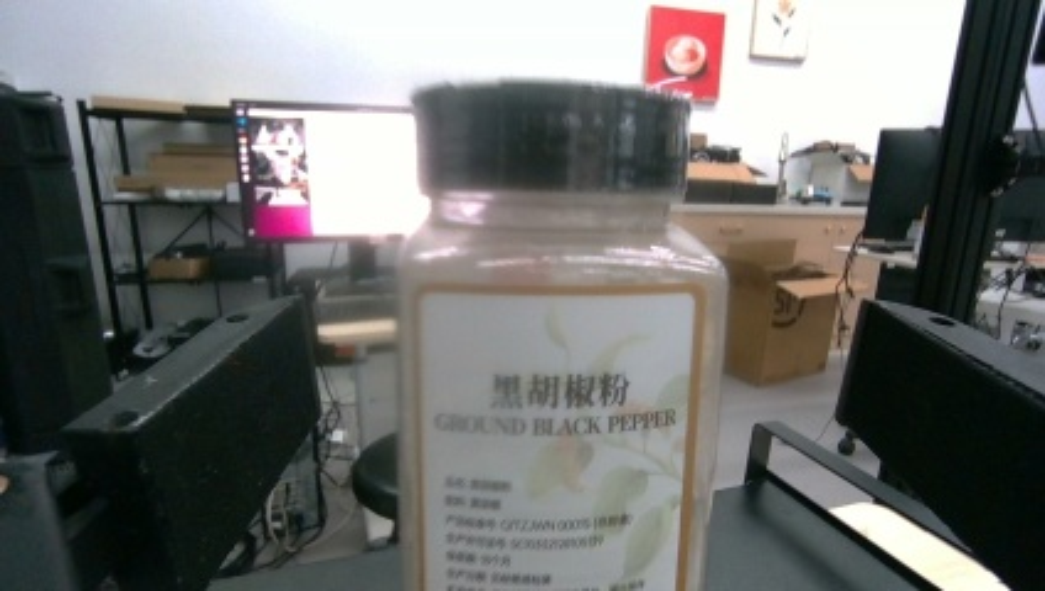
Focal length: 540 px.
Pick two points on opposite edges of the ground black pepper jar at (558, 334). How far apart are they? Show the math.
Actual size: about 6.5 cm
Endpoints: (400, 334), (723, 334)
Size in pixels = 723 - 400 = 323 px
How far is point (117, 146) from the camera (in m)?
2.481
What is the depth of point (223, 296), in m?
2.689
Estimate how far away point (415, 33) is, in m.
2.605
